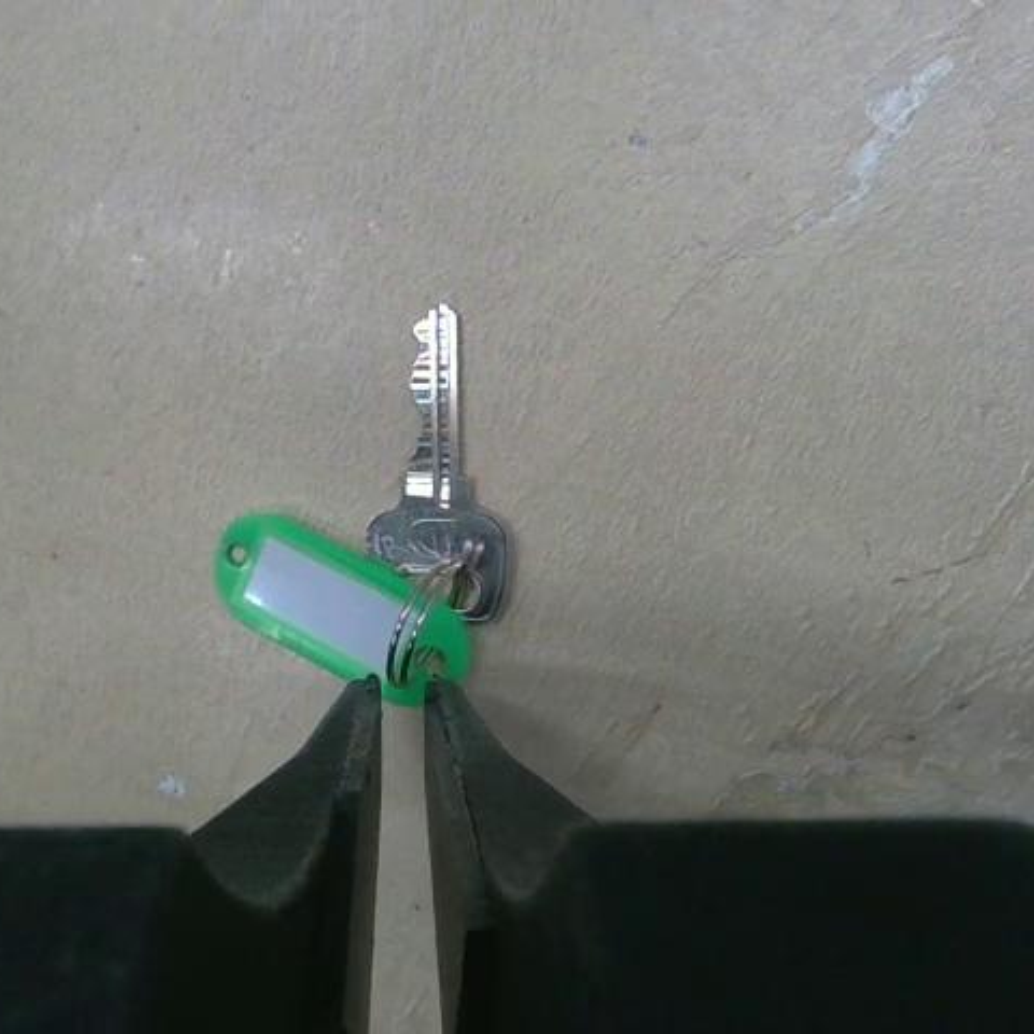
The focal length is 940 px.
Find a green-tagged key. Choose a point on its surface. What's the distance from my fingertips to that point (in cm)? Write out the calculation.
Where the fingertips would meet: pixel (403, 695), depth ≈ 14.8 cm
Green-tagged key: pixel (313, 593), depth ≈ 16.2 cm
Forward = object depth − fingertip depth = 16.2 − 14.8 = 1.4 cm
Right of the fingertips ≈ -1.6 cm
Down from the fingertips ≈ -1.5 cm
Straight-line distance = √(forward² + right² + down²) = √(1.4² + (-1.6)² + (-1.5)²) = 2.6 cm
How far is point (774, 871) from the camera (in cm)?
3.3
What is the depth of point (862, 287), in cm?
13.9
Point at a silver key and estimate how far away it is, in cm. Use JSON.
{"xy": [434, 526], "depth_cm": 15.8}
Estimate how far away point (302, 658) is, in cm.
16.8
